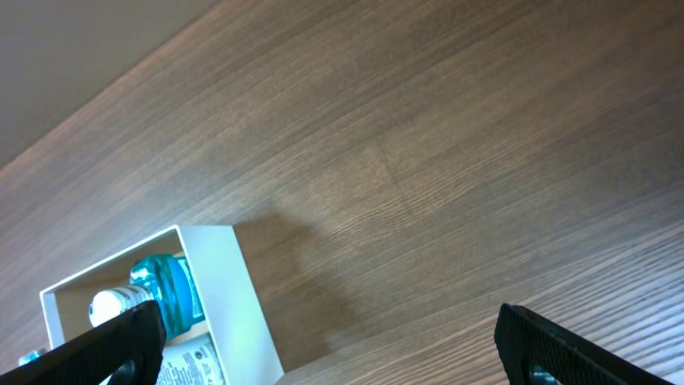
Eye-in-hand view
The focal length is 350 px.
Where does the teal mouthwash bottle sit laterally compared with the fingertips, in inches? Tell me briefly.
6.1 inches to the left.

How far ahead of the fingertips, along the gripper's axis, is the teal mouthwash bottle, in inches? Tell me briefly.
6.6 inches or so.

